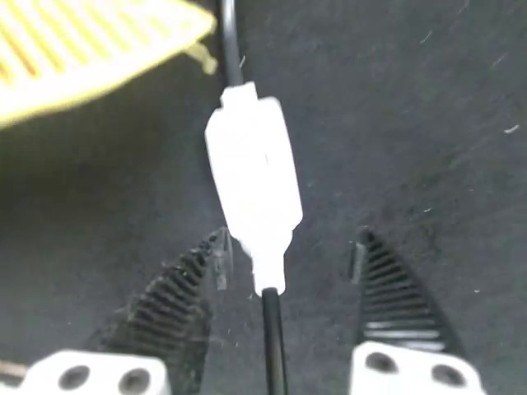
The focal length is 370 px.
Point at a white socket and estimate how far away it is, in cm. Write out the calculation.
Location: (254, 185)
Opposite edges: (219, 198), (297, 180)
Apparent size = √((297 − 219)² + (198 − 180)²) = 80 px
Real size ≈ 3.0 cm
Depth = focal length × real size / apparent size = 370 × 3.0 / 80 = 13.9 cm
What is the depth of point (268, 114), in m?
0.140
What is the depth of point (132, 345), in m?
0.081
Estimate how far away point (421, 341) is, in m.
0.084
